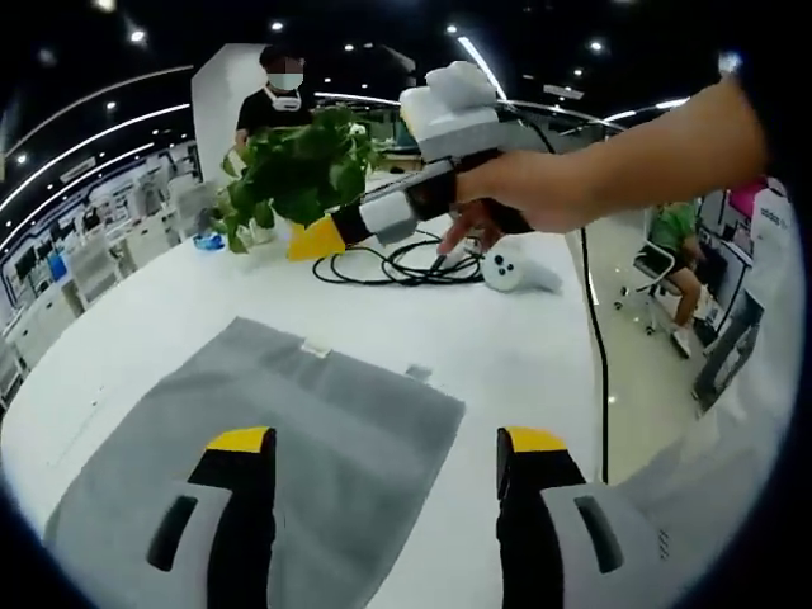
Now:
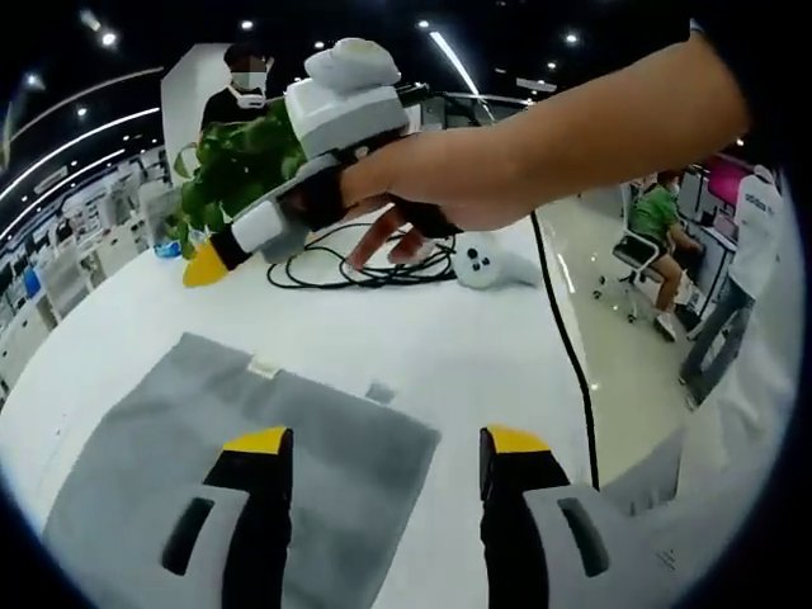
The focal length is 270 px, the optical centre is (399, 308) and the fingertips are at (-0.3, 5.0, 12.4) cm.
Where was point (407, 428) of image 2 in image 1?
[439, 400]
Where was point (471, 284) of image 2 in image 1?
[497, 287]
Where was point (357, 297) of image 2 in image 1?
[397, 293]
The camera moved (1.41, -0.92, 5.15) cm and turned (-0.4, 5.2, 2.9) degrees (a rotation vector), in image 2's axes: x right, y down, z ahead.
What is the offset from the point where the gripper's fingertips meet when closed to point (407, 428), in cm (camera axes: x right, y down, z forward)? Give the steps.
In image 1: (439, 400)
Lens distortion: too large to triangulate
Depth ≈ 20.1 cm
Right of the camera ≈ 0.7 cm
Down from the camera ≈ 9.6 cm
Offset = (right, down, depth) - fingertips = (0.7, 9.6, 20.1) - (-0.3, 5.0, 12.4) = (1.0, 4.6, 7.7) cm
Is that point where the fingertips would close? no
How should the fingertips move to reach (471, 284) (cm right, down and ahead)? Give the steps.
In image 1: (497, 287)
Lens distortion: small
With the camera's turn undone = (497, 287) rotated by (0.4, -5.2, -2.9) degrees = (469, 282)
Shift in x = 469 - 471 = -2 px, too small to triangulate
Depth ≈ 35.5 cm
Right of the camera ≈ 9.7 cm
Down from the camera ≈ -3.3 cm
Offset = (right, down, depth) - fingertips = (9.7, -3.3, 35.5) - (-0.3, 5.0, 12.4) = (10.0, -8.3, 23.1) cm
Is that point where the fingertips would close? no
